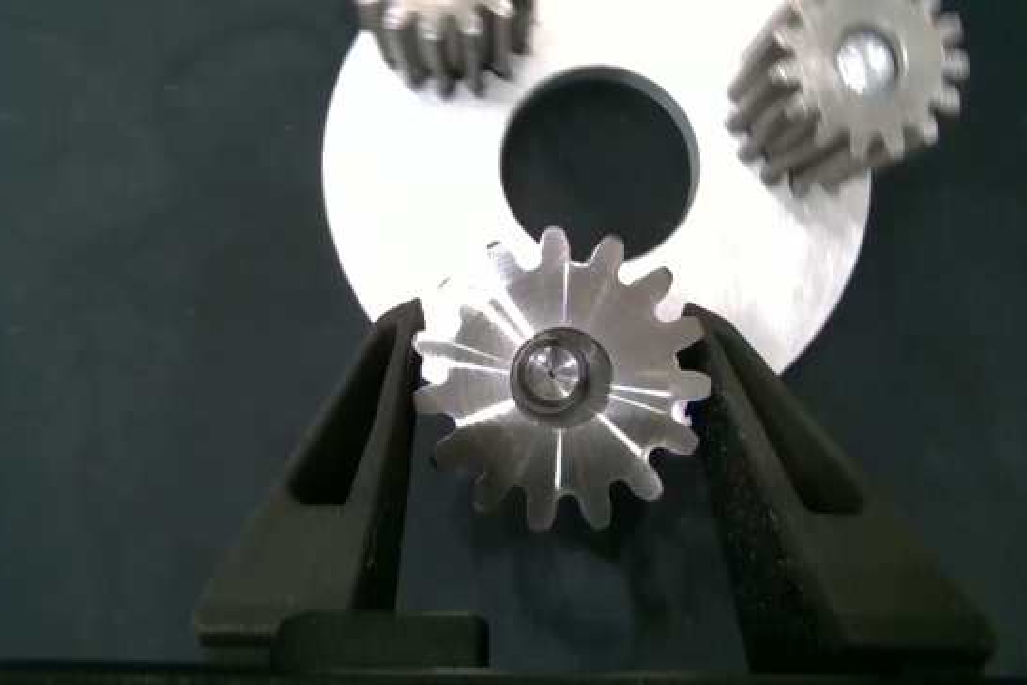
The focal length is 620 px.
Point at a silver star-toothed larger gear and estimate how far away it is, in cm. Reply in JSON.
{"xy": [563, 389], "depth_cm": 10.0}
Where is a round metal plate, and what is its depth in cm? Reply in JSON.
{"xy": [757, 254], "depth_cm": 15.7}
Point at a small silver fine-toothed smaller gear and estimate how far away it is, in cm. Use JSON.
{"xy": [854, 63], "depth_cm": 12.6}
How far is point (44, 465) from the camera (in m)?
0.159
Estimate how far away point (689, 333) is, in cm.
10.1
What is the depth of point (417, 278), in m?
0.161
